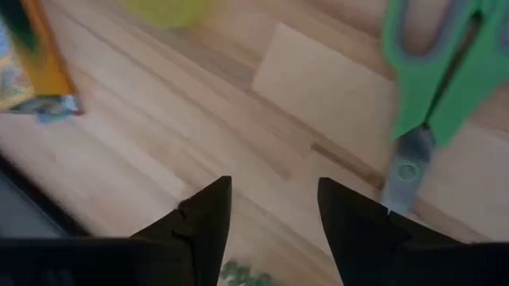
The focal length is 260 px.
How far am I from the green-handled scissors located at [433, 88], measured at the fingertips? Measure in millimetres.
It's 83 mm.
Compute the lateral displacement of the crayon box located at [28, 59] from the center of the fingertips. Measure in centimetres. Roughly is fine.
Probably 20 cm to the left.
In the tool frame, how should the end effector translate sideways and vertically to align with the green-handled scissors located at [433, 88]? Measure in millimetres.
The gripper should go 70 mm to the right and 40 mm up.
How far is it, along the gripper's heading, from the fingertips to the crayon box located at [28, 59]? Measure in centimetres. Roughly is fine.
Approx. 13 cm.
